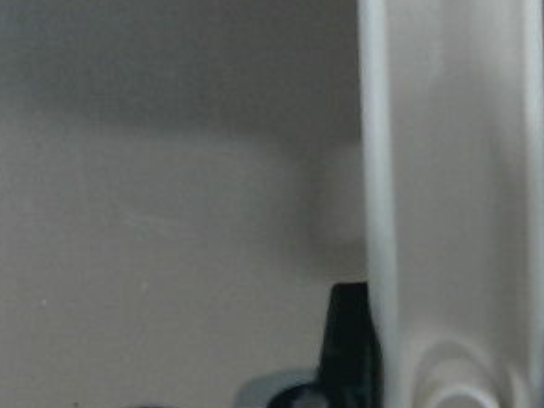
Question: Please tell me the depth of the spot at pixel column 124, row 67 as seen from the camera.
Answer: Approximately 9 inches.

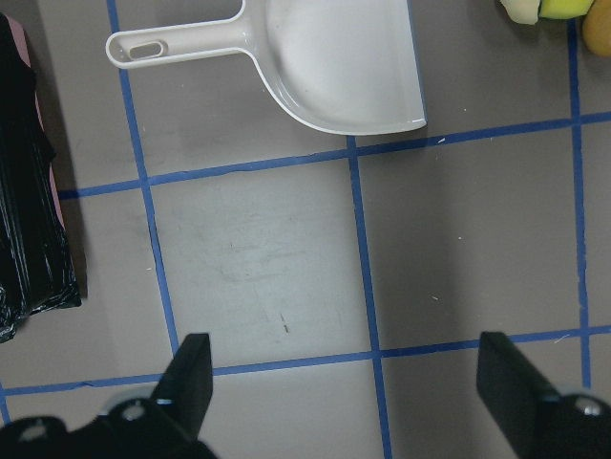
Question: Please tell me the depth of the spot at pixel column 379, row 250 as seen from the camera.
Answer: Approximately 20 inches.

